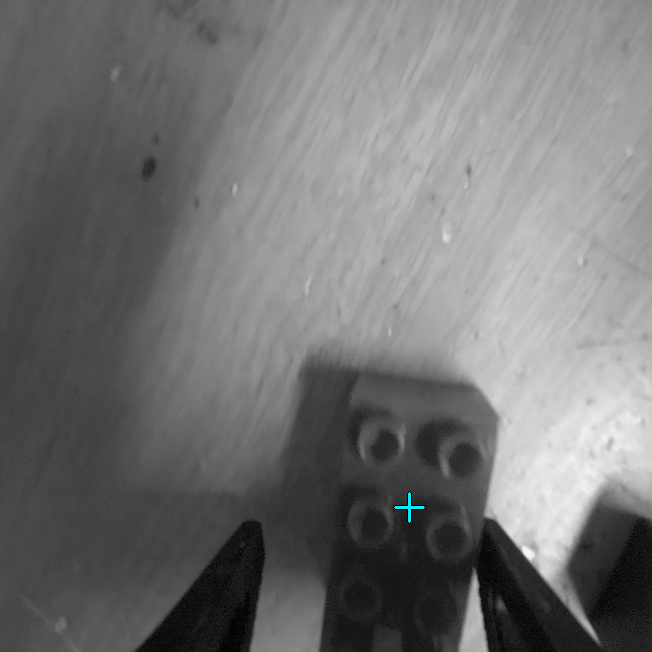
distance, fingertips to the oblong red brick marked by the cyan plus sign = 1.0 inches
